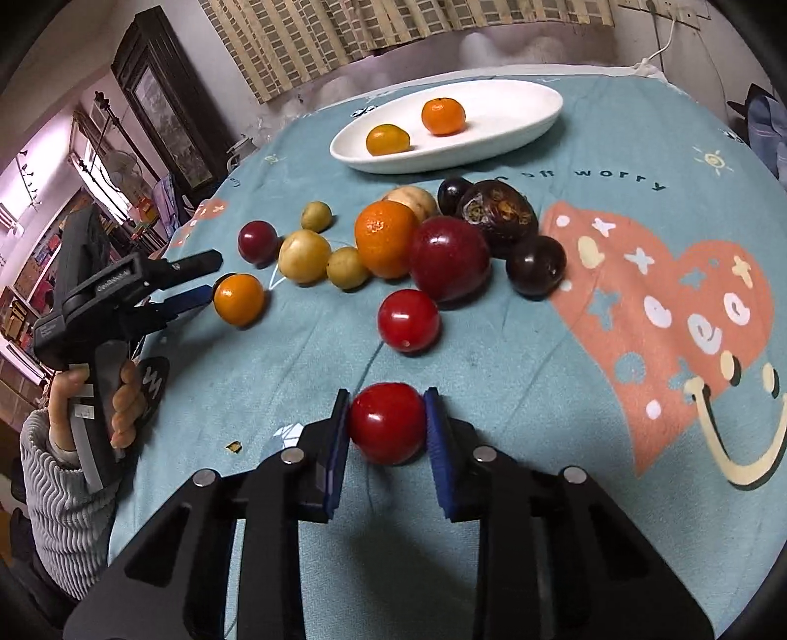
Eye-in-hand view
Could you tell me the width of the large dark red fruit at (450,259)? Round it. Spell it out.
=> four centimetres
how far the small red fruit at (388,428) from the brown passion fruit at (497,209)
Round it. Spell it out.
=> twelve centimetres
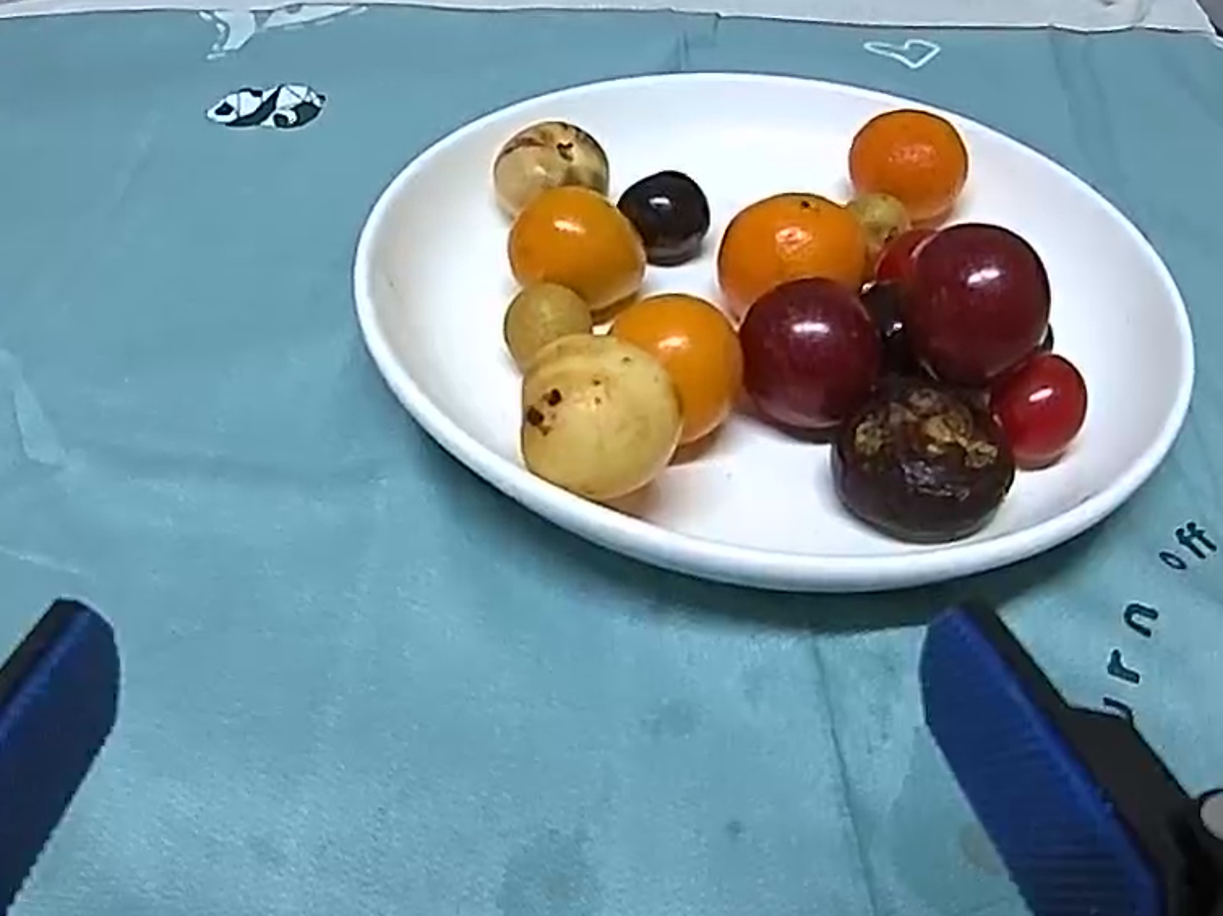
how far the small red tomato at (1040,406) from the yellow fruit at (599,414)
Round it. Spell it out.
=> twelve centimetres
